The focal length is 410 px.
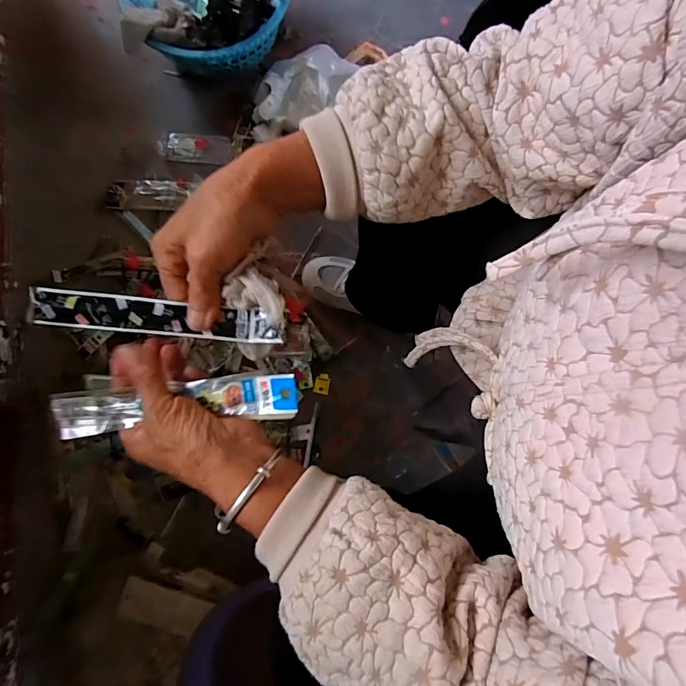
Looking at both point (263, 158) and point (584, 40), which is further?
point (263, 158)

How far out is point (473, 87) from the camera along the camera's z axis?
265 millimetres

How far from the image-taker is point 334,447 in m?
0.739

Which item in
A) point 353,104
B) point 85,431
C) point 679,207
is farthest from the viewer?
point 85,431

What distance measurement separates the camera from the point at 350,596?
218 millimetres

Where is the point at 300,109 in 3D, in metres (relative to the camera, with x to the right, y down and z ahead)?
(-0.088, -0.481, 0.850)

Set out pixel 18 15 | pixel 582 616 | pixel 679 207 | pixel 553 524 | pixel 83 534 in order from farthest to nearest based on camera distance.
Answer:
pixel 18 15
pixel 83 534
pixel 553 524
pixel 582 616
pixel 679 207

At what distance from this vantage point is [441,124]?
0.255 metres

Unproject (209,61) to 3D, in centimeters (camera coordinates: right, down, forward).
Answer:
(-25.4, -53.6, 78.4)

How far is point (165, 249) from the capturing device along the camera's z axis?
0.276 metres

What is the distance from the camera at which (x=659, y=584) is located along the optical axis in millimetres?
137

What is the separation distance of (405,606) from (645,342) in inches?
6.77

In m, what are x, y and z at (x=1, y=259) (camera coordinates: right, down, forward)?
(-0.661, -0.161, 0.797)

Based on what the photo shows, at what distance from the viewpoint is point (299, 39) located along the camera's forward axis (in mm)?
901

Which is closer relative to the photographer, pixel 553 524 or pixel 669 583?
pixel 669 583

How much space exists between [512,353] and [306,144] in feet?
0.623

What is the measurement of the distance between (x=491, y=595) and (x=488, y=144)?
28.2cm

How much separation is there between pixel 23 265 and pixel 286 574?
34.22 inches

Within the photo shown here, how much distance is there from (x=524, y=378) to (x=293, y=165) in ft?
0.645

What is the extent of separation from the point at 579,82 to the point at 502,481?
0.726 ft

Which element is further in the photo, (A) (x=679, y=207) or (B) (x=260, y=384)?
(B) (x=260, y=384)

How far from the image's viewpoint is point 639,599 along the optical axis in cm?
14.0

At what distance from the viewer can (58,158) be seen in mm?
851
